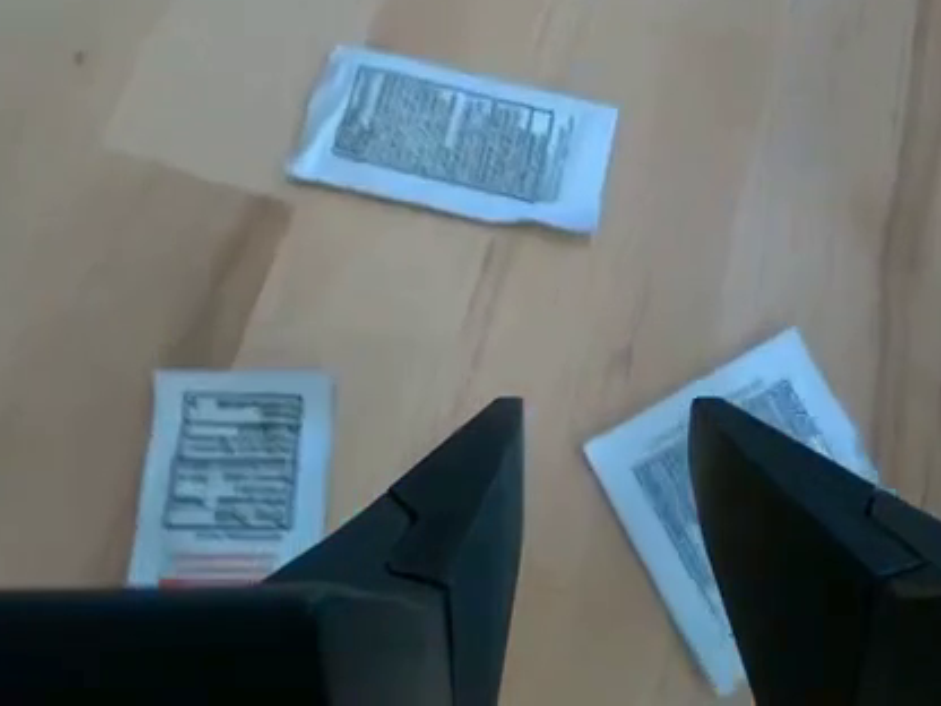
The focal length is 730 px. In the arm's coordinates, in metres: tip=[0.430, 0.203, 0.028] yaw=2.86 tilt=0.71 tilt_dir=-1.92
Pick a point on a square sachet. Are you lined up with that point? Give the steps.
Square sachet: at (666, 485)
Going straight down, the gripper lands at: (593, 457)
Offset right in the picture ≈ 0.014 m
Offset up in the picture ≈ -0.005 m
Picture right, in the arm's axes = (cos(yaw), sin(yaw)) = (cos(2.86), sin(2.86)) = (-0.961, 0.278)
Picture up, in the arm's axes = (-sin(yaw), cos(yaw)) = (-0.278, -0.961)
Move = offset right × picture right + offset up × picture up = 0.014 × (-0.961, 0.278) + (-0.005) × (-0.278, -0.961) = (-0.012, 0.009) m
New position = tip + move = (0.430, 0.203) + (-0.012, 0.009) = (0.418, 0.212) m
Distance to move = √((-0.012)² + 0.009²) = 0.015 m
Lined up (within 0.02 m)? 0.015 < 0.02, so yes
